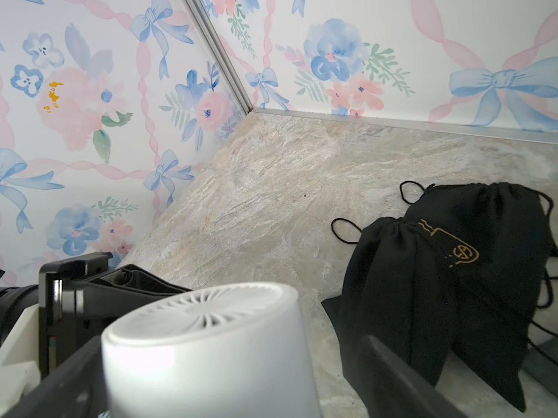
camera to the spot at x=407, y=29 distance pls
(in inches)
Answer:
The spot at x=407, y=29 sits about 18.3 in away.
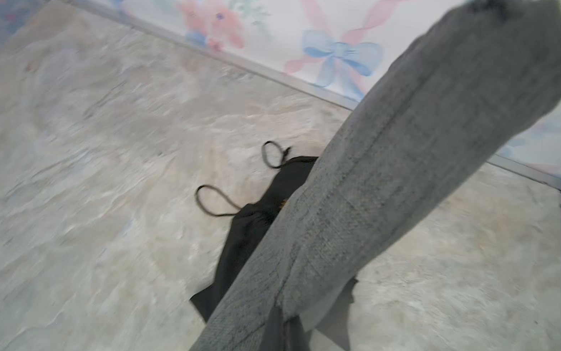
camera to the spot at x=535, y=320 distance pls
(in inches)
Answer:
The spot at x=535, y=320 sits about 14.3 in away.
